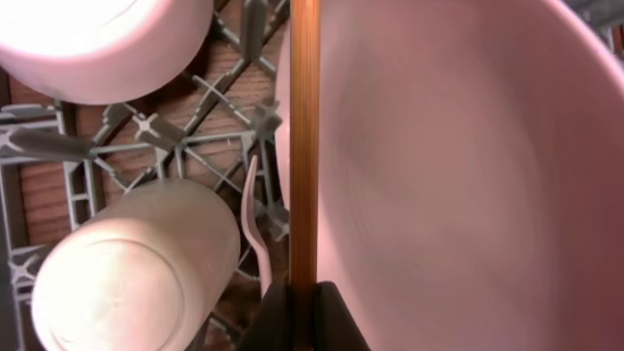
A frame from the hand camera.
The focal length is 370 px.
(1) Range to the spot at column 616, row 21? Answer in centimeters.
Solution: 28.4 cm
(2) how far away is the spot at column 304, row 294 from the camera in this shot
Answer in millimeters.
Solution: 89 mm
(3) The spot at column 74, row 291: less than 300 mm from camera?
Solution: yes
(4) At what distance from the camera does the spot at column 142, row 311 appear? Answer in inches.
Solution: 5.0 in
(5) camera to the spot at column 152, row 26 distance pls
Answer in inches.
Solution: 6.1 in
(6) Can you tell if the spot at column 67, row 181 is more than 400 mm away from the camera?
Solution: no
